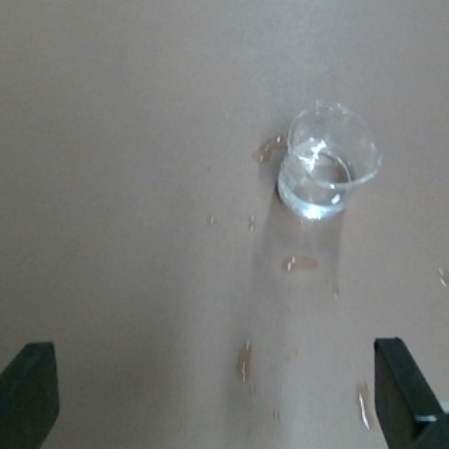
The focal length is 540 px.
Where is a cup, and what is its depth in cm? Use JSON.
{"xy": [332, 155], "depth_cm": 34.0}
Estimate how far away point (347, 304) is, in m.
0.30
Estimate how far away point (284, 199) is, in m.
0.32
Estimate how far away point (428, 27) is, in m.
0.40
